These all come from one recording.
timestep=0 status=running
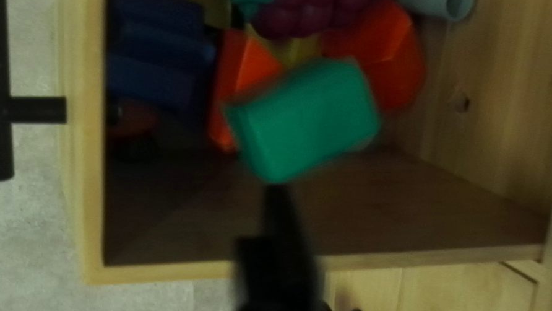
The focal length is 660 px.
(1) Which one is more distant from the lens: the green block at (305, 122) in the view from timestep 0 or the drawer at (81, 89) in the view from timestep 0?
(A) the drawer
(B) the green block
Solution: B
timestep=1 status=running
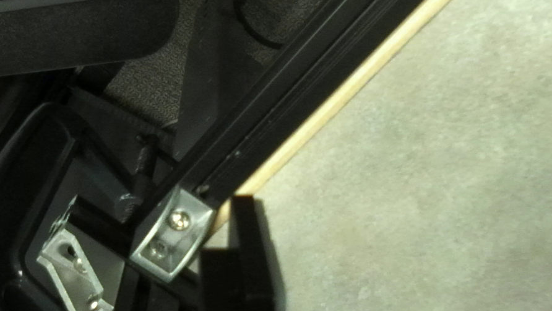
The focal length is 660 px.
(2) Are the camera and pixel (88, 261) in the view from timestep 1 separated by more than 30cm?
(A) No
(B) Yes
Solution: A
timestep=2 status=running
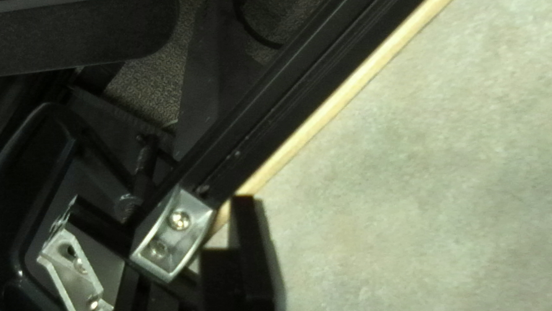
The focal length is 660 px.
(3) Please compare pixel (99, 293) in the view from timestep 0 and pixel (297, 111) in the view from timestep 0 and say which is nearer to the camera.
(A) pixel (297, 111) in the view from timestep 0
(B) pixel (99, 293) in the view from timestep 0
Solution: A
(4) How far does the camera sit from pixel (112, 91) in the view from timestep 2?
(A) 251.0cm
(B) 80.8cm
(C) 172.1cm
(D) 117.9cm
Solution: D
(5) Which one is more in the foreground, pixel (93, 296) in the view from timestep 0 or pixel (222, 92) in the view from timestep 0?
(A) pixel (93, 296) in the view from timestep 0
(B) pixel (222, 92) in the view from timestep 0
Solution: B
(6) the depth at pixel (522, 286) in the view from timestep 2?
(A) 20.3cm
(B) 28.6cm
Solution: B
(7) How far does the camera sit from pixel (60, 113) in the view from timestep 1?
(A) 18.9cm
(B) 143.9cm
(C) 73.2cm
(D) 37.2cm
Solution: D
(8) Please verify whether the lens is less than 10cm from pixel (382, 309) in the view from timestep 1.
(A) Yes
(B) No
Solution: B
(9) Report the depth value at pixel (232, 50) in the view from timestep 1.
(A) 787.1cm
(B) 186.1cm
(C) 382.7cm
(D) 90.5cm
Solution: D
